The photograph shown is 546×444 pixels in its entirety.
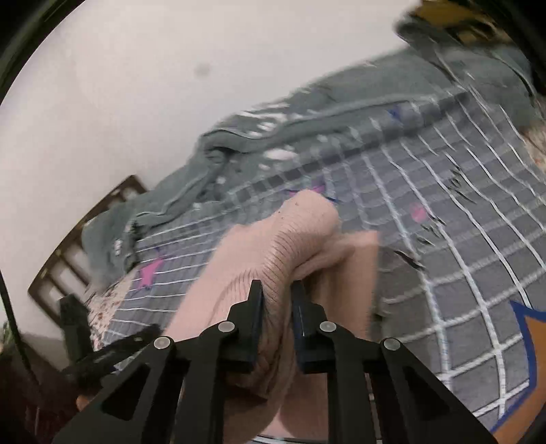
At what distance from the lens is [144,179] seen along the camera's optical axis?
1.09m

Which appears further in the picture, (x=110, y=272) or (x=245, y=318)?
(x=110, y=272)

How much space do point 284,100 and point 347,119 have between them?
0.24m

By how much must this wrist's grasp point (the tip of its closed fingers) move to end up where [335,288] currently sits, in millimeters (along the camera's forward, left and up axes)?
(27, -44, -7)

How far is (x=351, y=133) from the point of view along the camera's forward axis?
1.091 ft

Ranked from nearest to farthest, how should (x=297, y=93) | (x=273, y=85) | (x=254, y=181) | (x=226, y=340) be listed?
(x=226, y=340), (x=254, y=181), (x=297, y=93), (x=273, y=85)

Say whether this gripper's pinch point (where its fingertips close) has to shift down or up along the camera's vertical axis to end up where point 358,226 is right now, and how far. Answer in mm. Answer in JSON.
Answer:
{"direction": "up", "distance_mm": 45}

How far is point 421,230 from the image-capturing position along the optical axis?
18.8cm

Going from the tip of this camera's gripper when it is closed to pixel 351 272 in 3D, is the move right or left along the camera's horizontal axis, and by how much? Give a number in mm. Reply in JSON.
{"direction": "right", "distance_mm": 59}

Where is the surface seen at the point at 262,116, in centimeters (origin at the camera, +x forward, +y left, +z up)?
(52.8, 4.0, 32.9)

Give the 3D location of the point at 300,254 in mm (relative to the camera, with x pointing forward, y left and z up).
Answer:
(130, -14, -13)

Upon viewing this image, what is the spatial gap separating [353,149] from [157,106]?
0.95m

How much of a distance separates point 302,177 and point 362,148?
13.5 centimetres

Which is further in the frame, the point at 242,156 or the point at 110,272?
the point at 110,272

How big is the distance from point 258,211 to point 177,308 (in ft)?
0.81

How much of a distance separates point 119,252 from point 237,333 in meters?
0.87

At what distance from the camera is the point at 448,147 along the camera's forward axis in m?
0.24

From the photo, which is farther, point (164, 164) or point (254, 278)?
point (164, 164)

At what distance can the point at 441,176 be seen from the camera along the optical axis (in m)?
0.22

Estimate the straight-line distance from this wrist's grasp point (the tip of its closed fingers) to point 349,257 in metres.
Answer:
0.07

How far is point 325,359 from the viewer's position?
0.06 m

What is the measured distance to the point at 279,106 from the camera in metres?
0.50

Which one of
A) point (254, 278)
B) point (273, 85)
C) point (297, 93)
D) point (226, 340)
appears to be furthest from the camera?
point (273, 85)

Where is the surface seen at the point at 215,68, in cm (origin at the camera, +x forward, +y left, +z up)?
(62.4, 24.4, 65.8)

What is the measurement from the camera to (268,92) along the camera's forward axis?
0.67m

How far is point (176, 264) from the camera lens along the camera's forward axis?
0.47 m

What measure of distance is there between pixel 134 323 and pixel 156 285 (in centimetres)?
11.5
